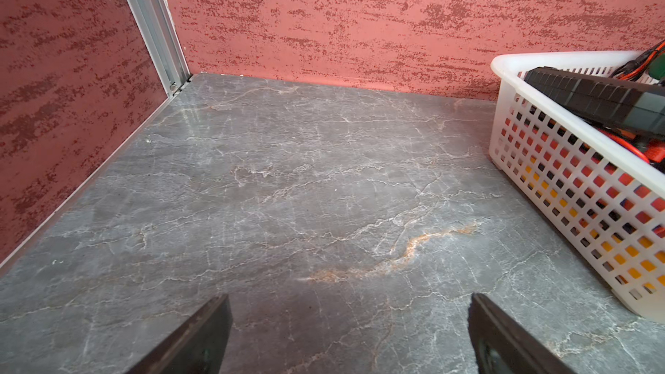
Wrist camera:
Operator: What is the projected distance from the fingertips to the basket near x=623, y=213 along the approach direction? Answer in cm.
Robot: Around 8 cm to go.
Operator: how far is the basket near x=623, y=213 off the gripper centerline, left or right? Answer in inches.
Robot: About 8 in to the right, I think.
